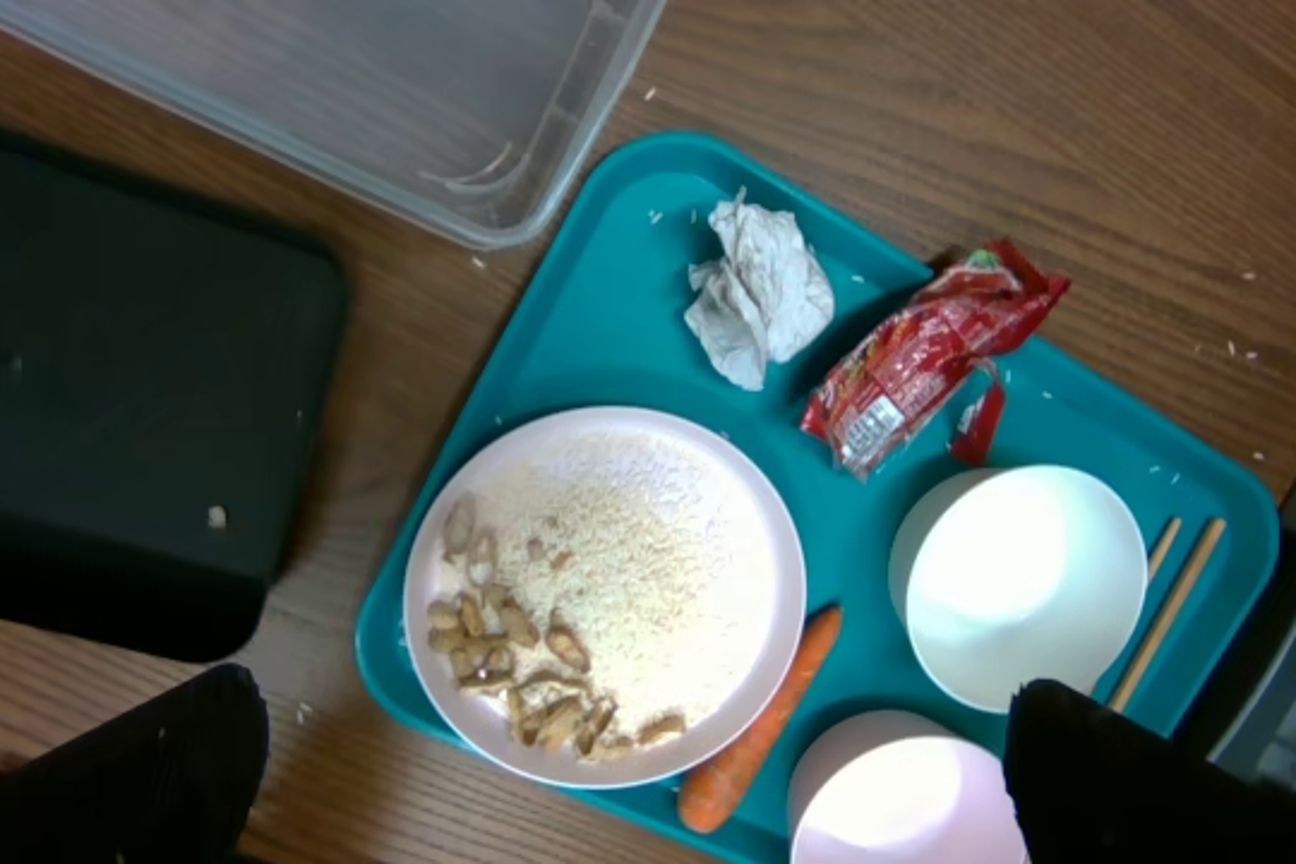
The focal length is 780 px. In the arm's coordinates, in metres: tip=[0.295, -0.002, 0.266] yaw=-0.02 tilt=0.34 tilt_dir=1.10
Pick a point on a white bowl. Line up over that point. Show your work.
White bowl: pixel (474, 711)
Where the gripper would land: (549, 421)
Error right in the picture ≈ -0.035 m
Error up in the picture ≈ -0.138 m
Picture right, in the arm's axes = (cos(yaw), sin(yaw)) = (cos(-0.02), sin(-0.02)) = (1.000, -0.020)
Picture up, in the arm's axes = (-sin(yaw), cos(yaw)) = (0.020, 1.000)
Move = error right * picture right + error up * picture up = -0.035 * (1.000, -0.020) + (-0.138) * (0.020, 1.000) = (-0.038, -0.137) m
Goal = tip + move = (0.295, -0.002) + (-0.038, -0.137) = (0.257, -0.139) m
Distance to move = sqrt((-0.038)^2 + (-0.137)^2) = 0.142 m
Already lined up (within 0.02 m)? 0.142 >= 0.02, so no
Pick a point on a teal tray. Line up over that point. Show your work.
Teal tray: pixel (596, 349)
Where the gripper would land: (549, 421)
Error right in the picture ≈ 0.022 m
Error up in the picture ≈ 0.031 m
Picture right, in the arm's axes = (cos(yaw), sin(yaw)) = (cos(-0.02), sin(-0.02)) = (1.000, -0.020)
Picture up, in the arm's axes = (-sin(yaw), cos(yaw)) = (0.020, 1.000)
Move = error right * picture right + error up * picture up = 0.022 * (1.000, -0.020) + 0.031 * (0.020, 1.000) = (0.023, 0.031) m
Goal = tip + move = (0.295, -0.002) + (0.023, 0.031) = (0.318, 0.029) m
Distance to move = sqrt(0.023^2 + 0.031^2) = 0.039 m
Already lined up (within 0.02 m)? 0.039 >= 0.02, so no
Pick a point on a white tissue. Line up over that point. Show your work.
White tissue: pixel (762, 313)
Where the gripper would land: (549, 421)
Error right in the picture ≈ 0.088 m
Error up in the picture ≈ 0.049 m
Picture right, in the arm's axes = (cos(yaw), sin(yaw)) = (cos(-0.02), sin(-0.02)) = (1.000, -0.020)
Picture up, in the arm's axes = (-sin(yaw), cos(yaw)) = (0.020, 1.000)
Move = error right * picture right + error up * picture up = 0.088 * (1.000, -0.020) + 0.049 * (0.020, 1.000) = (0.089, 0.047) m
Goal = tip + move = (0.295, -0.002) + (0.089, 0.047) = (0.384, 0.045) m
Distance to move = sqrt(0.089^2 + 0.047^2) = 0.101 m
Already lined up (within 0.02 m)? 0.101 >= 0.02, so no
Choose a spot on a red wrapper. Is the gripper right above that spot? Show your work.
Red wrapper: pixel (975, 313)
Where the gripper would land: (549, 421)
Error right in the picture ≈ 0.192 m
Error up in the picture ≈ 0.050 m
Picture right, in the arm's axes = (cos(yaw), sin(yaw)) = (cos(-0.02), sin(-0.02)) = (1.000, -0.020)
Picture up, in the arm's axes = (-sin(yaw), cos(yaw)) = (0.020, 1.000)
Move = error right * picture right + error up * picture up = 0.192 * (1.000, -0.020) + 0.050 * (0.020, 1.000) = (0.193, 0.046) m
Goal = tip + move = (0.295, -0.002) + (0.193, 0.046) = (0.488, 0.044) m
Distance to move = sqrt(0.193^2 + 0.046^2) = 0.198 m
Lined up (within 0.02 m)? 0.198 >= 0.02, so no
